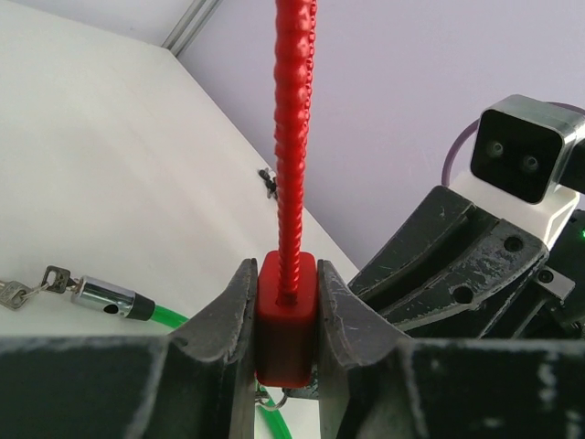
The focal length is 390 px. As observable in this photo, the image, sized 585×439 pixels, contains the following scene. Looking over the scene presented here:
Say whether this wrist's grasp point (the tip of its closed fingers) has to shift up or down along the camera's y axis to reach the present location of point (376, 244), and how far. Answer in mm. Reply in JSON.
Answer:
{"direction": "down", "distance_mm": 31}

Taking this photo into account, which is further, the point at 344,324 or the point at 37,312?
the point at 37,312

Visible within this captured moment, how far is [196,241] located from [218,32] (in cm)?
51.7

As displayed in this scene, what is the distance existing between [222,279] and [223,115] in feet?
1.376

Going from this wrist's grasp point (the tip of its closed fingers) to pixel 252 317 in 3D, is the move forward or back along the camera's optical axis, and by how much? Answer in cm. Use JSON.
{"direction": "back", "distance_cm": 4.7}

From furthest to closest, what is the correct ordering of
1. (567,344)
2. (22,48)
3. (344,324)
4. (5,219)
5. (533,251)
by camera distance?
(22,48) > (5,219) > (533,251) > (344,324) > (567,344)

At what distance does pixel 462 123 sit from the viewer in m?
0.671

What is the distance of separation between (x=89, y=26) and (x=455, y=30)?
583 mm

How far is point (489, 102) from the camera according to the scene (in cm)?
65.1

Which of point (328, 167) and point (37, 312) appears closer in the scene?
point (37, 312)

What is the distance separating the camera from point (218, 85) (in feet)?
2.617

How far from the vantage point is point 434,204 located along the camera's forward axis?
0.193 metres

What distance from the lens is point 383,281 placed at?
170 millimetres

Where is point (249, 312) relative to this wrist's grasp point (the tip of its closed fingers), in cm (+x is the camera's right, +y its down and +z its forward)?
(-1.0, 0.6, -4.9)

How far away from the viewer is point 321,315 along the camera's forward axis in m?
0.106

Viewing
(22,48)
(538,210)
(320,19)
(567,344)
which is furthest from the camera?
(320,19)

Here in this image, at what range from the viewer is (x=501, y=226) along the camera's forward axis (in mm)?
175

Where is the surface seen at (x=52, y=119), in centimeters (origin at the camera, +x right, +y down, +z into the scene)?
(-24.5, -10.2, 40.2)

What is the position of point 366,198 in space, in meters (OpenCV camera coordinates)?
(0.141, -0.039, 0.751)

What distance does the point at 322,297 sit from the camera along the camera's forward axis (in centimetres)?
11.1

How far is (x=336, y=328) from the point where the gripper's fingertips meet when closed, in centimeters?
6.6

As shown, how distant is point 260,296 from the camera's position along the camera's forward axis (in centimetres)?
11.1

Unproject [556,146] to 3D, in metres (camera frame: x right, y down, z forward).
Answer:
(0.117, -0.032, 0.172)

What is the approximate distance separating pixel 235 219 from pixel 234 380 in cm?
46.8

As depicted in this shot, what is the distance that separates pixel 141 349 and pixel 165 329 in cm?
31.5

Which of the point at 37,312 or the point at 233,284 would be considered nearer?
the point at 233,284

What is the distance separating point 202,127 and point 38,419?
2.150ft
